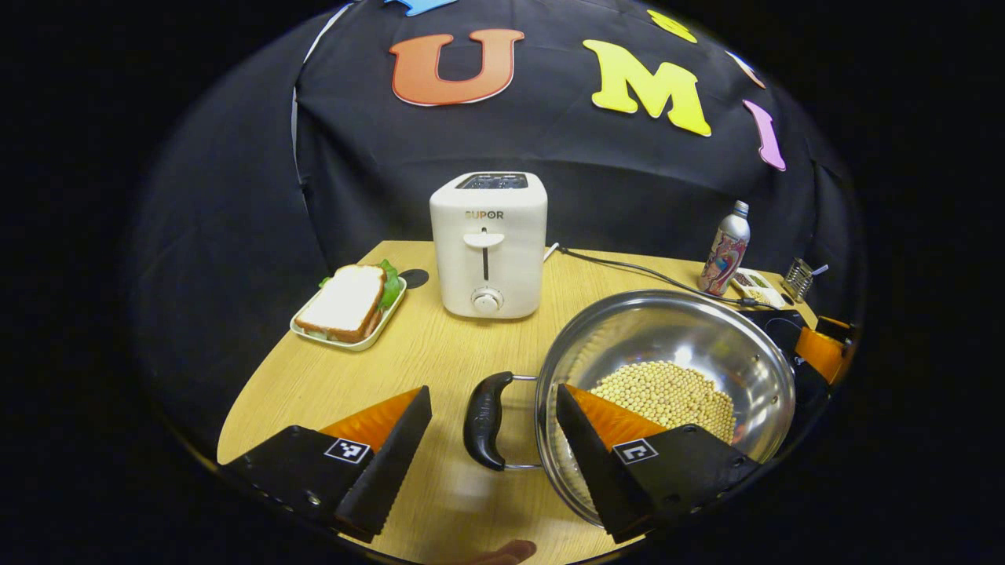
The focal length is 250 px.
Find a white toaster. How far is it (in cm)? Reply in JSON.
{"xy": [490, 205], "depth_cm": 20.9}
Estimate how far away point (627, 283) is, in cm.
36.0
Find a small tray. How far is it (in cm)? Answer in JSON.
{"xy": [364, 344], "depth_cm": 22.8}
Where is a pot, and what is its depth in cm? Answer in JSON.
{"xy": [640, 326], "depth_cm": 21.4}
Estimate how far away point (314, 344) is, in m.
0.23
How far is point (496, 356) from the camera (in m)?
0.24
